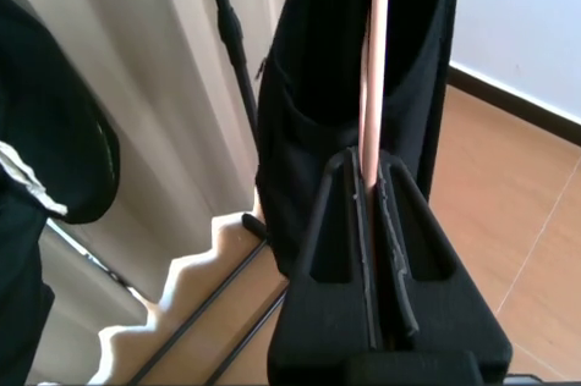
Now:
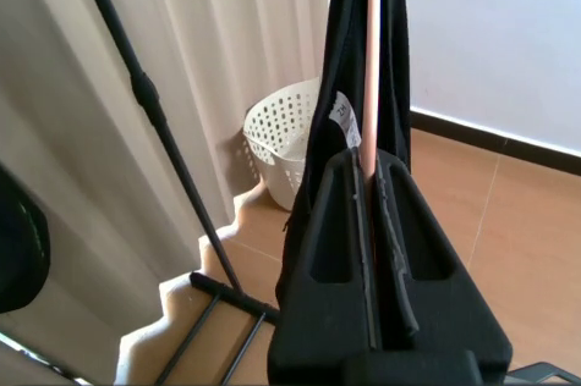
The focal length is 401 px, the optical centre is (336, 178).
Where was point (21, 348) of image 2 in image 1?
[86, 253]
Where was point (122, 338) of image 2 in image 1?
[173, 261]
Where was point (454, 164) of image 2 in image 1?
[530, 151]
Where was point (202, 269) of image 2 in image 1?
[254, 211]
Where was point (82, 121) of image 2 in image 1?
[164, 48]
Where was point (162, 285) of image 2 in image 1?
[214, 219]
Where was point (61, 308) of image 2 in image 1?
[124, 225]
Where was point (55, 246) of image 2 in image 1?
[125, 167]
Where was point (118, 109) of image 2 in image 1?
[199, 41]
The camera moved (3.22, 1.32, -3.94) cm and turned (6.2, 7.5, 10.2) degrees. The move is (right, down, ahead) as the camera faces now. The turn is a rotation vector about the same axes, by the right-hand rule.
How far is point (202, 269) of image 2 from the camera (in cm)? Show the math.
Same point in image 1: (254, 211)
Lens distortion: small
Corrected for the turn = (254, 211) rotated by (-6.2, -7.5, -10.2) degrees = (207, 277)
Shift in y = 277 - 269 = 8 px, too small to triangulate
Depth ≈ 130.8 cm
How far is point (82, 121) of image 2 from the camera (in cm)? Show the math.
Same point in image 1: (164, 48)
Lens distortion: small
Corrected for the turn = (164, 48) rotated by (-6.2, -7.5, -10.2) degrees = (85, 125)
Shift in y = 125 - 121 = 4 px, too small to triangulate
Depth ≈ 77.3 cm
